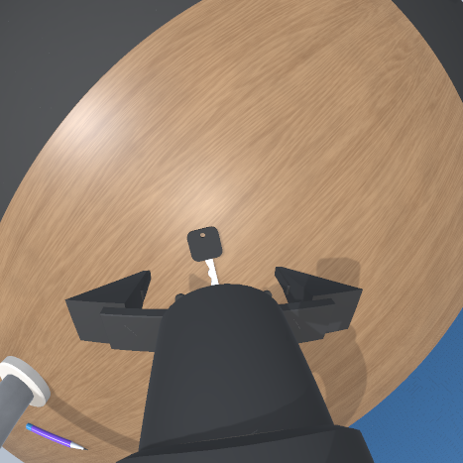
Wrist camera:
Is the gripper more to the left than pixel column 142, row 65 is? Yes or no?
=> No.
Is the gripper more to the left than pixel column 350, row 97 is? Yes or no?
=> Yes.
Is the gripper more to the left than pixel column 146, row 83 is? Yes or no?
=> No.
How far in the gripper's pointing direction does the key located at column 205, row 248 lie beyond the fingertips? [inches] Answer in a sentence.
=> The key located at column 205, row 248 lies ahead of the gripper tips, along the gripper axis, by 1.6in.
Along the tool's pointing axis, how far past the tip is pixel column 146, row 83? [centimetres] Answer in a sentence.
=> The forward distance from the fingertips along the approach axis to pixel column 146, row 83 is 6.7cm.
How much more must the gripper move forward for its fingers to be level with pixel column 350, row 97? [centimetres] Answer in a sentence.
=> The forward distance from the fingertips along the approach axis to pixel column 350, row 97 is 6.3cm.
